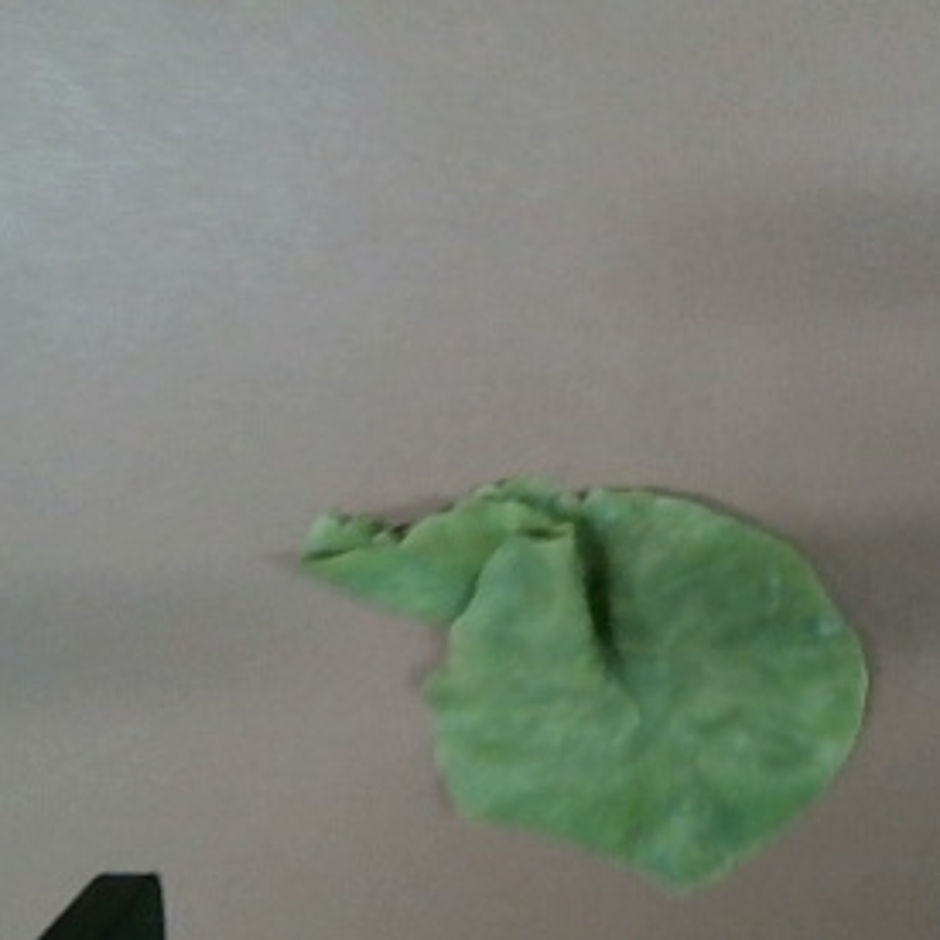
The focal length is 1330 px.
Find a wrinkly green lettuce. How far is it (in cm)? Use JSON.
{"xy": [647, 688], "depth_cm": 34.8}
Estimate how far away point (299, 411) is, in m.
0.334
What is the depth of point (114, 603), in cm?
34.0
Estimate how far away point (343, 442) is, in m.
0.336
